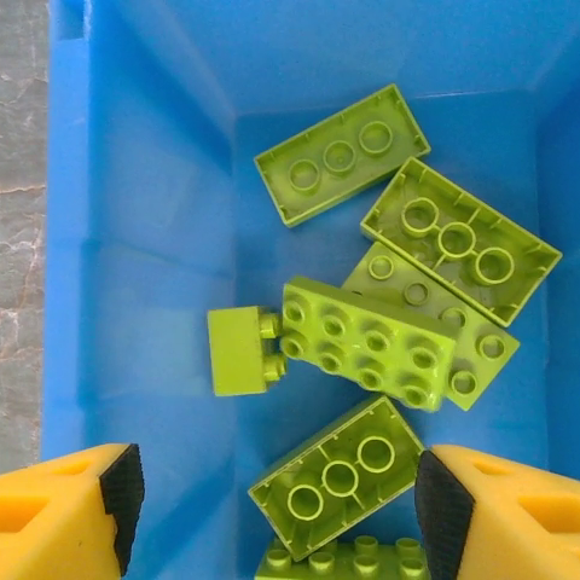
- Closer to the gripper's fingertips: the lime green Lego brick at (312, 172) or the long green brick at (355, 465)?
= long green brick
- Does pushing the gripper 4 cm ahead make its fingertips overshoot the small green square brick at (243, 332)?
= Nope.
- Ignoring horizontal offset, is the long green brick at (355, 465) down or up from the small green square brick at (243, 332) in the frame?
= down
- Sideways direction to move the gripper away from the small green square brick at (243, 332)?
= right
